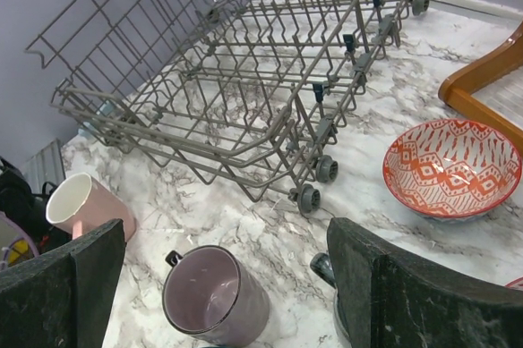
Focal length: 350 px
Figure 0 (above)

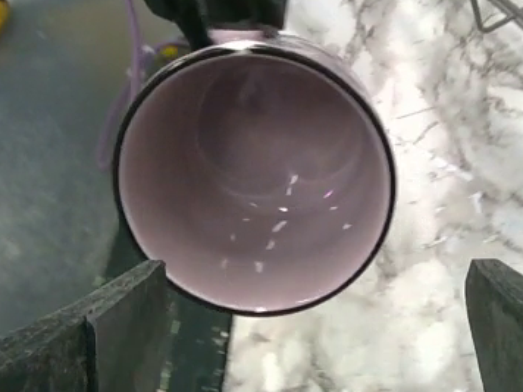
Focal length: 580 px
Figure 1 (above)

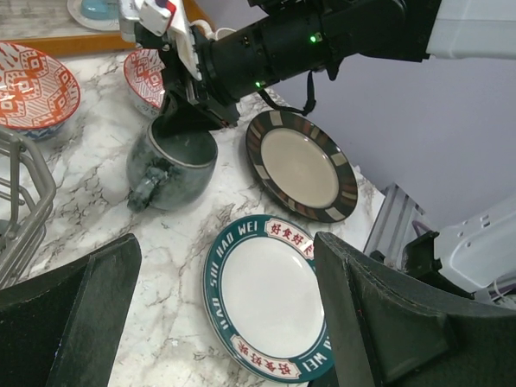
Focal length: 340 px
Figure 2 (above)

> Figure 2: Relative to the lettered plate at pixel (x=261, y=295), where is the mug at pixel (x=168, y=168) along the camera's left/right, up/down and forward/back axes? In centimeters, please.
9.7 cm left; 14.7 cm up; 6.4 cm back
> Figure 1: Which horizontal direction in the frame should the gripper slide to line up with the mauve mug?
left
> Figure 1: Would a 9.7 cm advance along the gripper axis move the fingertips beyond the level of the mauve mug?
yep
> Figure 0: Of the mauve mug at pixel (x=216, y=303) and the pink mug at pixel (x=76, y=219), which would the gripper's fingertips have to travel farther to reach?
the pink mug
